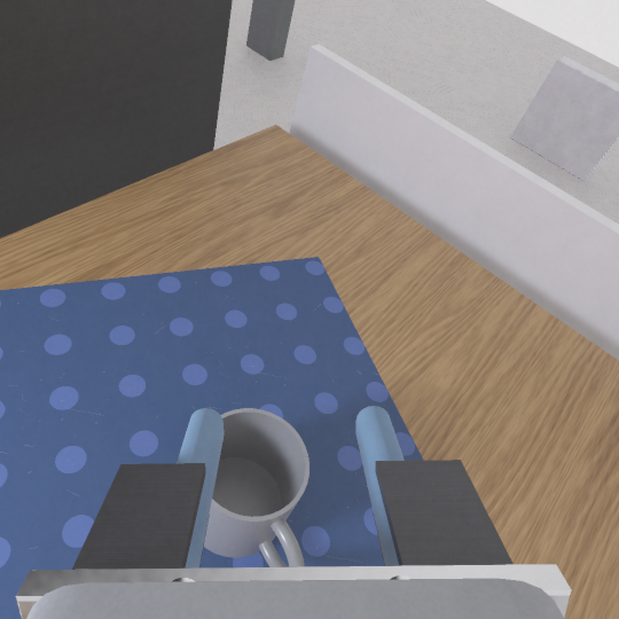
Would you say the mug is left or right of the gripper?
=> Left.
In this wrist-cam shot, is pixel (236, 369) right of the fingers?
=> No.
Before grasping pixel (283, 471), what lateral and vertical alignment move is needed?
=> 0.002 m left and 0.182 m down.
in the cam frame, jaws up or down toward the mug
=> Down.
